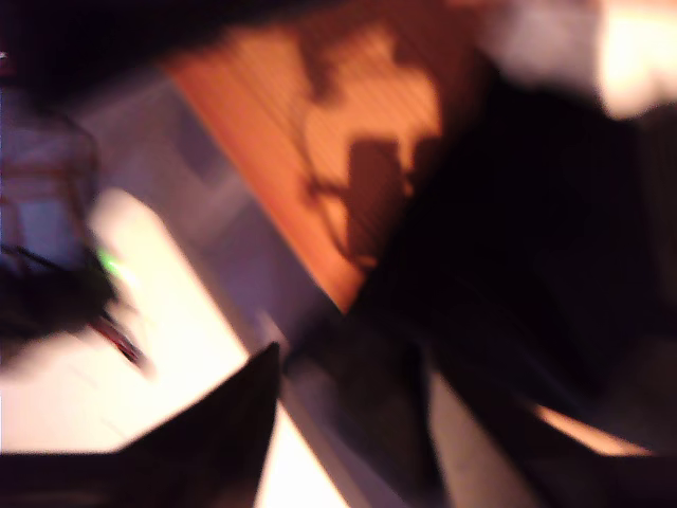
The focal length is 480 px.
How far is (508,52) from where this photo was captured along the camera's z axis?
0.249 metres

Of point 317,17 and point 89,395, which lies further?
point 89,395

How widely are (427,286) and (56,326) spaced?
0.854 ft

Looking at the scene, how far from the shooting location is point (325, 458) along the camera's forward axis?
0.327m

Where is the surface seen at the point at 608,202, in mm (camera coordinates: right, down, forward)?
(127, -25, 233)

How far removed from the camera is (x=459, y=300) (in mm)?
273

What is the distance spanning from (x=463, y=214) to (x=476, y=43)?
9.0 cm

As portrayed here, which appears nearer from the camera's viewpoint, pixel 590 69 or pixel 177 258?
pixel 590 69

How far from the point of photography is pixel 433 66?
10.50 inches

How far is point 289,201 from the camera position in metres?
0.319

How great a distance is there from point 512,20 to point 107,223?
0.335 metres

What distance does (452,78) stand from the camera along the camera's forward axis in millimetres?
263

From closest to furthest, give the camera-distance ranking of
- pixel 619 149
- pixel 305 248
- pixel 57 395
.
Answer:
1. pixel 619 149
2. pixel 305 248
3. pixel 57 395

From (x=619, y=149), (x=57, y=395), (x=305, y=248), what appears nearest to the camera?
(x=619, y=149)

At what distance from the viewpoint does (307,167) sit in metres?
0.310

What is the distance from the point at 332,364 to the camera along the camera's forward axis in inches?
12.46

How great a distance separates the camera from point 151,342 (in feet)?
1.268

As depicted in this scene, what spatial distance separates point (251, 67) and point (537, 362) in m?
0.255

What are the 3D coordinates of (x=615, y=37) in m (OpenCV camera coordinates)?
(0.128, -0.102, 0.228)

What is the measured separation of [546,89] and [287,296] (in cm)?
19.9

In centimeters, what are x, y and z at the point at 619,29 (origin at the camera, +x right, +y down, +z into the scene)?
(12.9, -10.6, 22.7)

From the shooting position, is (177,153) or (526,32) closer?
(526,32)

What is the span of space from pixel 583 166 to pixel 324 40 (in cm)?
16.7
